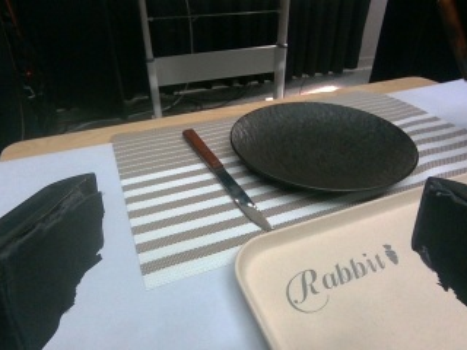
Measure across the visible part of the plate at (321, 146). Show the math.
True size ≈ 20.1 cm
Opposite edges: (232, 146), (415, 146)
Apparent size = 415 - 232 = 183 px
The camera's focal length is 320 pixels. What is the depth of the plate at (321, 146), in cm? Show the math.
Distance = focal length × true size / apparent size = 320 × 20.1 / 183 = 35.1 cm
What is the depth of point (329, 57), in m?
2.481
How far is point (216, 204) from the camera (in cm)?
30.6
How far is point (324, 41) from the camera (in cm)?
238.9
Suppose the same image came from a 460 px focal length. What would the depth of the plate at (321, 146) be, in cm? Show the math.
Distance = focal length × true size / apparent size = 460 × 20.1 / 183 = 50.5 cm
